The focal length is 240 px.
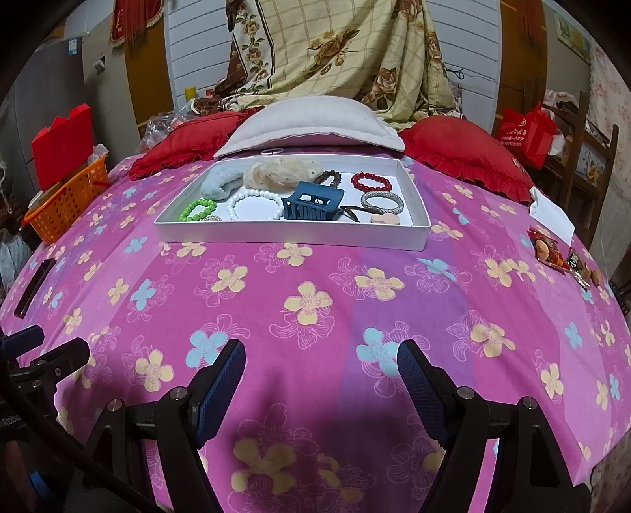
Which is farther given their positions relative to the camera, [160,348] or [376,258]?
[376,258]

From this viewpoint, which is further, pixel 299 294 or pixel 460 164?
pixel 460 164

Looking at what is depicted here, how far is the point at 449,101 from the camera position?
74.0 centimetres

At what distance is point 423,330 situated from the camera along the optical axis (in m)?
0.18

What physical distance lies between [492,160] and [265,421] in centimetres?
56.6

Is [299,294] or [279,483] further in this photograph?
[299,294]

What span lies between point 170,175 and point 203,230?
365 mm

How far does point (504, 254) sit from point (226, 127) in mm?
648

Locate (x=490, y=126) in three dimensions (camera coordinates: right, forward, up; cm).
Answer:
(92.9, 85.8, 82.3)

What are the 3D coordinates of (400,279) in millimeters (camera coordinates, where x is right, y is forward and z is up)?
(78, 222, 1)

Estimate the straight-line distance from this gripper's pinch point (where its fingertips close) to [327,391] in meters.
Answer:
0.05

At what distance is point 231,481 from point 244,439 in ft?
0.11

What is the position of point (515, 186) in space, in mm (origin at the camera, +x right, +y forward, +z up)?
(404, 346, 191)

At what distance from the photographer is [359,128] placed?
433mm

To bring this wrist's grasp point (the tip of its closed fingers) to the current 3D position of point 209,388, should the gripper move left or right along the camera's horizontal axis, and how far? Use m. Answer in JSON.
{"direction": "left", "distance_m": 0.040}

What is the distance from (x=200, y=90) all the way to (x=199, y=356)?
1383mm

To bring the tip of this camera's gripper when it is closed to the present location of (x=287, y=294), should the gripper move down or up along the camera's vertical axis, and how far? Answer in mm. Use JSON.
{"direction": "up", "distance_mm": 24}

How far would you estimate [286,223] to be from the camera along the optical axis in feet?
0.80

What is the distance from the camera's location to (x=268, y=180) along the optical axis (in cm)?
32.2

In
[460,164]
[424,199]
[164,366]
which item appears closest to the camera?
[164,366]

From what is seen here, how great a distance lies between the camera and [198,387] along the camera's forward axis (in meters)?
0.08

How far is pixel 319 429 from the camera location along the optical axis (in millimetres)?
136

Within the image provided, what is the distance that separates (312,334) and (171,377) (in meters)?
0.12

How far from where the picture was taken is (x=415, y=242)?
0.24 m

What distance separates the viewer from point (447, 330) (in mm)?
180

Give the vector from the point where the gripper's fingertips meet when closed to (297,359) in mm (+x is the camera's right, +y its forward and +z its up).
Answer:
(-16, 43, -21)

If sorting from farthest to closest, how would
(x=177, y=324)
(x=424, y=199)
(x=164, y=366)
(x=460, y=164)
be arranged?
(x=460, y=164), (x=424, y=199), (x=177, y=324), (x=164, y=366)
